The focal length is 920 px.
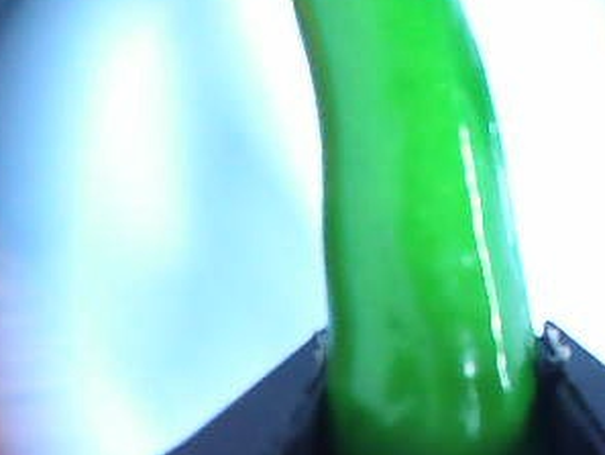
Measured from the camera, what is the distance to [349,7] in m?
0.12

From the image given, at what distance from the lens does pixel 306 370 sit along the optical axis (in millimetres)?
120

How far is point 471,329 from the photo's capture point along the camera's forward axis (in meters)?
0.10

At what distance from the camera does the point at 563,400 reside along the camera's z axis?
0.348ft

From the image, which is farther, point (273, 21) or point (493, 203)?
point (273, 21)

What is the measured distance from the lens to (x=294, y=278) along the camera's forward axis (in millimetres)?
331

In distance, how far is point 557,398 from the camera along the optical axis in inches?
4.25

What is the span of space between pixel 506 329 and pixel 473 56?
35mm

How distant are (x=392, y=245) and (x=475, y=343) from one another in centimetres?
1.4

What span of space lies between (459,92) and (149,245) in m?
0.23

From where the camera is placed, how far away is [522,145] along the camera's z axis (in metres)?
0.36

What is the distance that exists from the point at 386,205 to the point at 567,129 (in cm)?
28.8

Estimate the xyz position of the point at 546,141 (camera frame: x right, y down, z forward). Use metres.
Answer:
(0.100, -0.035, 0.369)

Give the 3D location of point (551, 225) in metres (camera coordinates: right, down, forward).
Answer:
(0.098, 0.000, 0.358)

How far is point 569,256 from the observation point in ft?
1.17

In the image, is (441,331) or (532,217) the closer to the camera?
(441,331)
